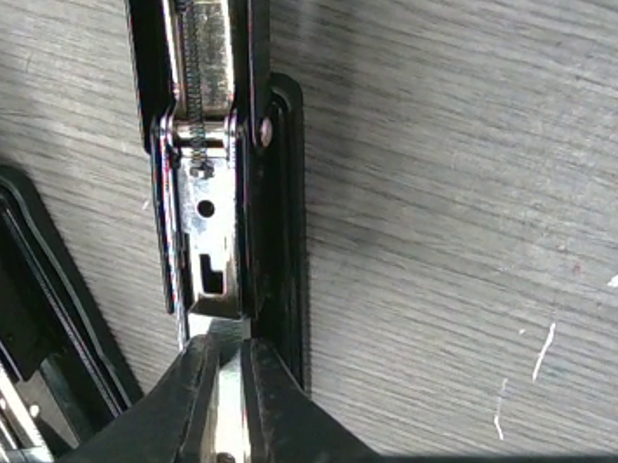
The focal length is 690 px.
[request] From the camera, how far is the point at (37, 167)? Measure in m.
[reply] Maybe 0.173 m.
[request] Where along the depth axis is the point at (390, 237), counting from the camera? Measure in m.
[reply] It's about 0.166 m away.
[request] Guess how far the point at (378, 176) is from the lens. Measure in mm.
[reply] Roughly 160 mm.
